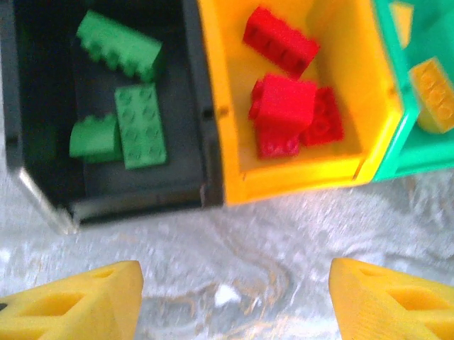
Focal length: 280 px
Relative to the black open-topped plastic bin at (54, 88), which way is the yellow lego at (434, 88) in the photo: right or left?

right

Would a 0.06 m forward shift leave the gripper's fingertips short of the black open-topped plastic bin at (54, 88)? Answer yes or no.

yes

